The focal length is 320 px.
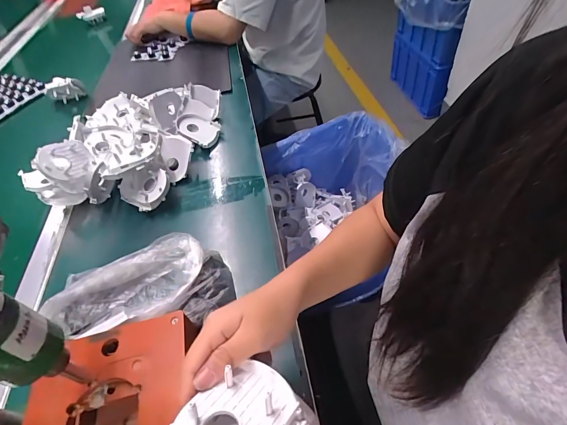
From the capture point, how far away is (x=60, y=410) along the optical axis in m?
0.297

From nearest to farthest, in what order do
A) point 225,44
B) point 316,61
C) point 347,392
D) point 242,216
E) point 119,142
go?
point 347,392
point 242,216
point 119,142
point 225,44
point 316,61

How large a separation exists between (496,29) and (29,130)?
4.799ft

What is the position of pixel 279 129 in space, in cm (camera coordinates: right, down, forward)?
(-1.9, -41.1, 159.6)

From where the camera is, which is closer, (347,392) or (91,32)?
(347,392)

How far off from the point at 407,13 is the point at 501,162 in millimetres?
1514

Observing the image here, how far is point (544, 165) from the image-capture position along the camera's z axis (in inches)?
7.08

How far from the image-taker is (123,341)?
33.3cm

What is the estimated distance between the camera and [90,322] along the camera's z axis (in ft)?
1.376

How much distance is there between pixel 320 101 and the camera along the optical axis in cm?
139.1

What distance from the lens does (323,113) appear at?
1.488 meters

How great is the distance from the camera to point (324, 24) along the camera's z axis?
1.091 metres

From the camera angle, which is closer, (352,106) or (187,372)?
(187,372)

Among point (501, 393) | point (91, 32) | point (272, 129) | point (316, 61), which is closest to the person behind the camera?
point (501, 393)

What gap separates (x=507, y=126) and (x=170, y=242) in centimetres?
41.1

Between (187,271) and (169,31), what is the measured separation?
2.730ft

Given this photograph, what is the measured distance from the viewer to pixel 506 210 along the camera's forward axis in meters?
0.198

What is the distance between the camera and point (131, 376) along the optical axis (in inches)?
12.23

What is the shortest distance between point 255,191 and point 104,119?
382 mm

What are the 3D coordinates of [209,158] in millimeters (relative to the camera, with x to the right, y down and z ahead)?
(-144, -105, 631)

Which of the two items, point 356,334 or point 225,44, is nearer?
point 356,334

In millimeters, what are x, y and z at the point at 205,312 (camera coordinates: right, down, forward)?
(-93, 119, 386)

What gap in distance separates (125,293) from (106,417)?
161 mm
